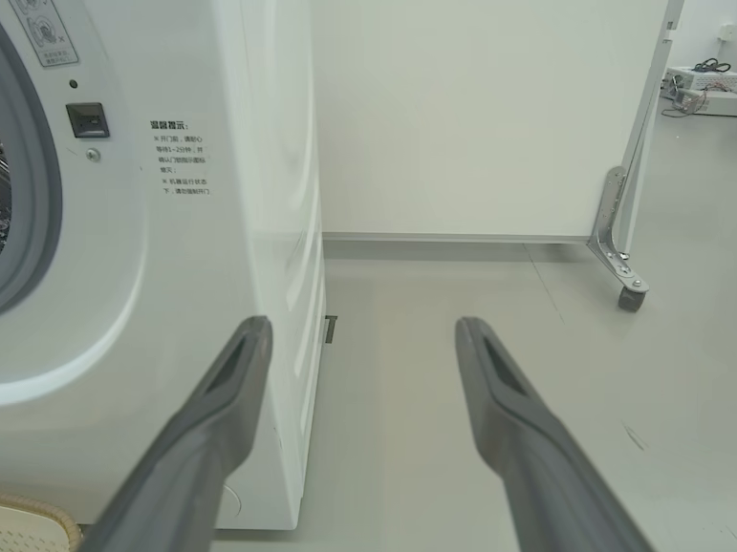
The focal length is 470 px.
- Between the caster at (628, 294) and pixel (423, 416), which is nearer the lens?
- Pixel (423, 416) is nearer the lens.
- So is pixel (190, 473) further from the camera than 10 centimetres, would you say? Yes or no?
- no
- Work out how far pixel (685, 377) is from the camera's viewpoint. Measure in centimeters.
- It's 80.0 centimetres away.
- which one closer to camera, pixel (50, 72) or pixel (641, 341)?
- Should be pixel (50, 72).
- How far does the camera sit from pixel (64, 403)? Measure in centimeters.
- The camera is 39.7 centimetres from pixel (64, 403).
- Could you estimate how far pixel (696, 43) is from the camera? Measure in centimeters.
- Estimated at 290.5 centimetres.
